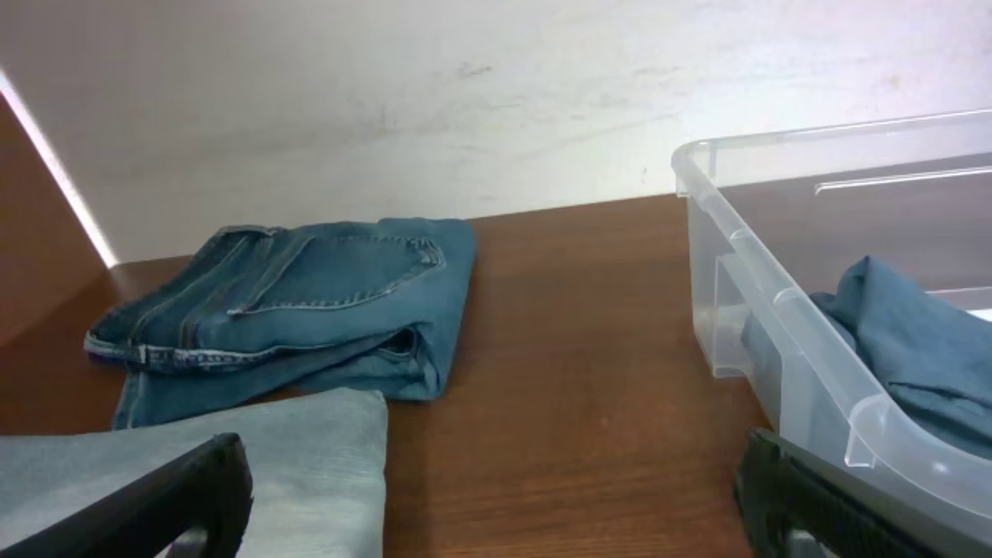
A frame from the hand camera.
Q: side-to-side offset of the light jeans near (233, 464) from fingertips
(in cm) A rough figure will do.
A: left 5
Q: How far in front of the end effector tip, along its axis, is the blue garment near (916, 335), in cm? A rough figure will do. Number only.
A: 14
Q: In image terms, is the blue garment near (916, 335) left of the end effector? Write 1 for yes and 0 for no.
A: 0
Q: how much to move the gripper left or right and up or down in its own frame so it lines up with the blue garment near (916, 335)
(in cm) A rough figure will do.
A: right 21, down 6
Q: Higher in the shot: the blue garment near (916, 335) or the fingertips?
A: the blue garment near (916, 335)
